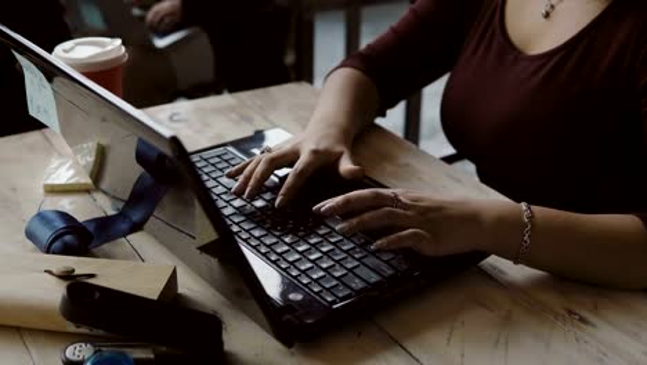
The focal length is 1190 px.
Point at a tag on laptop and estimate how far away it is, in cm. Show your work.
Location: (39, 94)
Opposite edges: (14, 51), (57, 132)
Span in the image = sqrt((57 - 14)^2 + (132 - 51)^2) = 92 px
Real span: about 9.6 cm
Distance from the camera = focal length * real span / span in the image = 1190 * 9.6 / 92 = 124.2 cm
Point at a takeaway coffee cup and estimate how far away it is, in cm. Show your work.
Location: (96, 60)
Opposite edges: (61, 43), (122, 72)
Span in the image = sqrt((122 - 61)^2 + (72 - 43)^2) = 68 px
Real span: about 7.7 cm
Distance from the camera = focal length * real span / span in the image = 1190 * 7.7 / 68 = 134.8 cm
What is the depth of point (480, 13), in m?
1.518
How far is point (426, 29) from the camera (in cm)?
155.2
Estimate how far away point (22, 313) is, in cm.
106.7
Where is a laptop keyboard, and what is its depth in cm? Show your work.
Location: (299, 237)
Opposite edges: (191, 156), (382, 284)
Span in the image = sqrt((382 - 191)^2 + (284 - 156)^2) = 230 px
Real span: about 22.3 cm
Distance from the camera = focal length * real span / span in the image = 1190 * 22.3 / 230 = 115.4 cm
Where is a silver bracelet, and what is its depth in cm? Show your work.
Location: (526, 234)
Opposite edges: (519, 263), (528, 205)
Span in the image = sqrt((528 - 519)^2 + (263 - 205)^2) = 59 px
Real span: about 5.9 cm
Distance from the camera = focal length * real span / span in the image = 1190 * 5.9 / 59 = 119.0 cm
